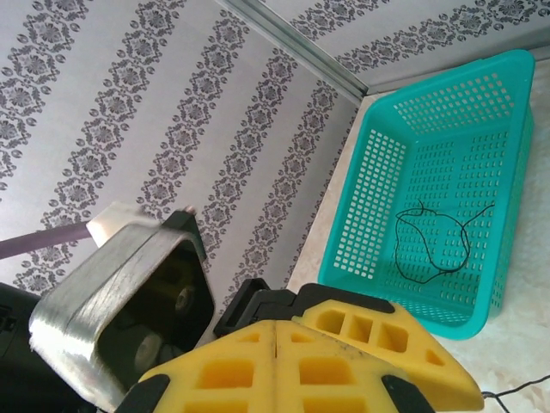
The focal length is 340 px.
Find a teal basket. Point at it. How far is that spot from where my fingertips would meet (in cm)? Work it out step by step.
Where the fingertips would meet: pixel (277, 337), depth ≈ 9.3 cm
Teal basket: pixel (443, 142), depth ≈ 56.5 cm
Ahead = object depth − fingertip depth = 56.5 − 9.3 = 47.2 cm
Right of the fingertips ≈ 28.3 cm
Down from the fingertips ≈ -14.9 cm
Distance = √(ahead² + right² + down²) = √(47.2² + 28.3² + (-14.9)²) = 57.0 cm
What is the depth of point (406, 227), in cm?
56.4
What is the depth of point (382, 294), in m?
0.55
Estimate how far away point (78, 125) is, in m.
0.61
